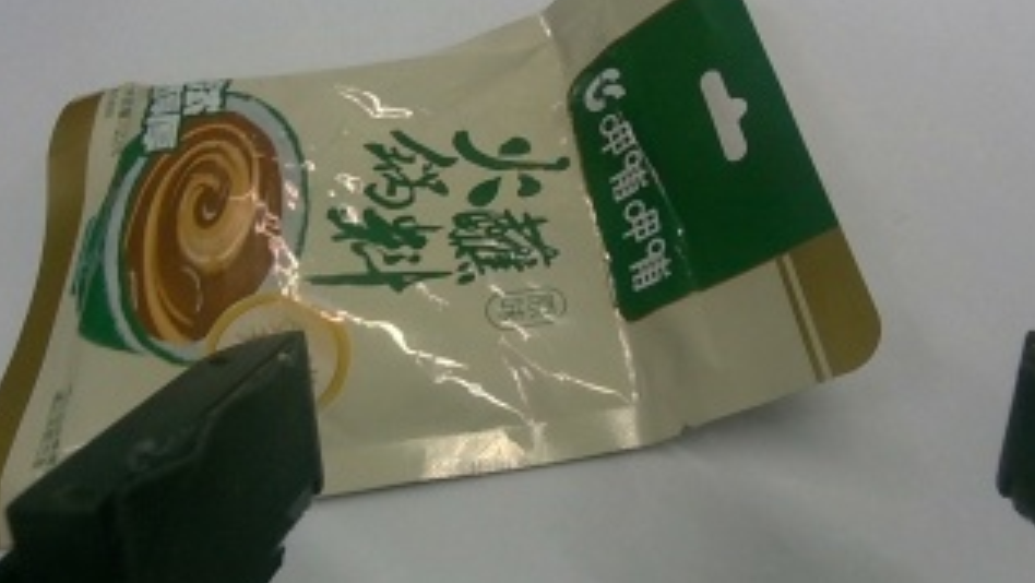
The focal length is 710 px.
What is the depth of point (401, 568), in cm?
13.4
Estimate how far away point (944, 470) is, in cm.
14.0
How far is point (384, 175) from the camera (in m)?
0.17
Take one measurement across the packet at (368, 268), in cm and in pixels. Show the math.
Real span ≈ 17.6 cm
Endpoints: (5, 378), (799, 140)
Span in the image = √((799 − 5)² + (378 − 140)²) = 829 px
